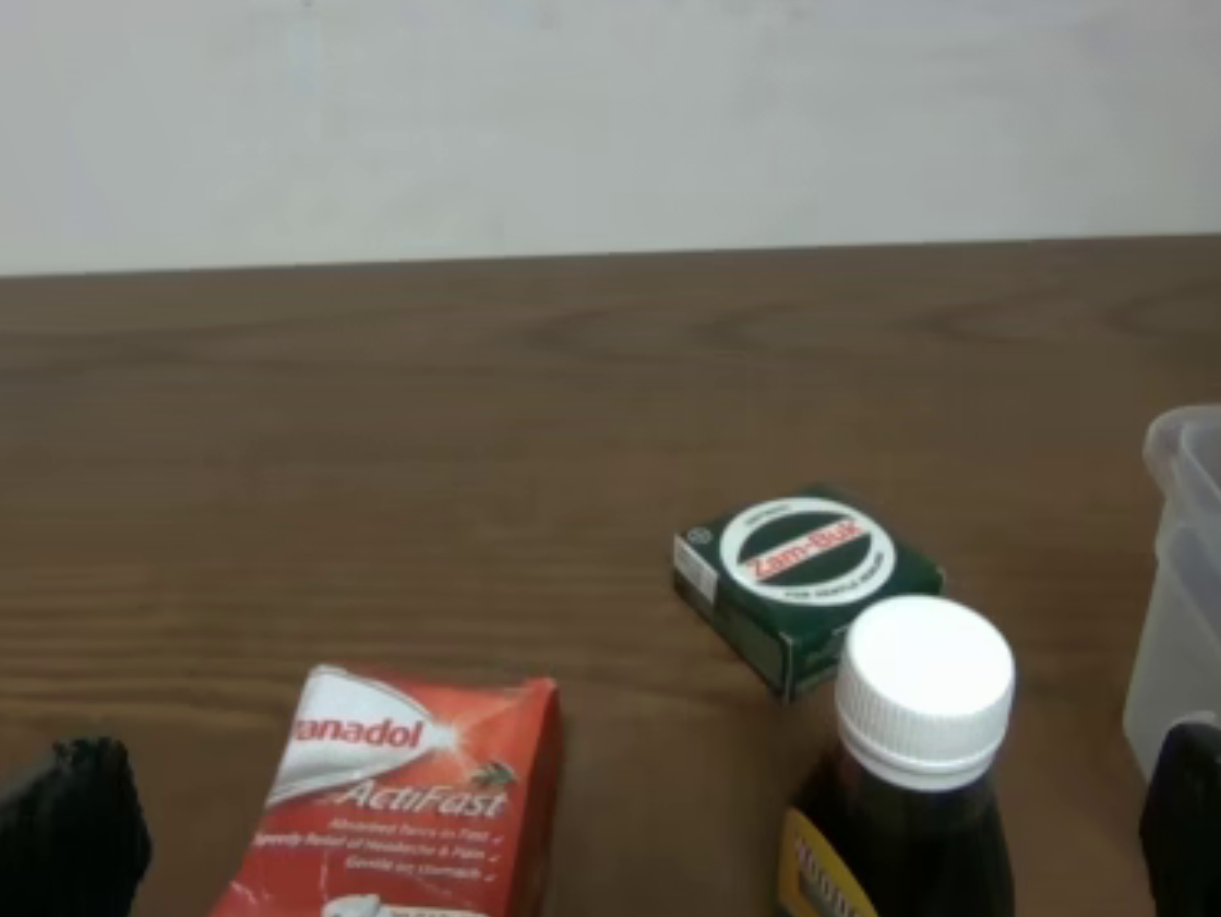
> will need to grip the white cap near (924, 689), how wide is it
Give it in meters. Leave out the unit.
0.028
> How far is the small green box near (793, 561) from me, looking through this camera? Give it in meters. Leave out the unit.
0.343
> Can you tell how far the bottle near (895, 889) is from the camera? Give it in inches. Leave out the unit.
7.8
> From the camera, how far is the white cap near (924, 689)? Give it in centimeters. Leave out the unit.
18.1
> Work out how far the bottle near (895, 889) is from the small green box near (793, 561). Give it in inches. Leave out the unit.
6.0
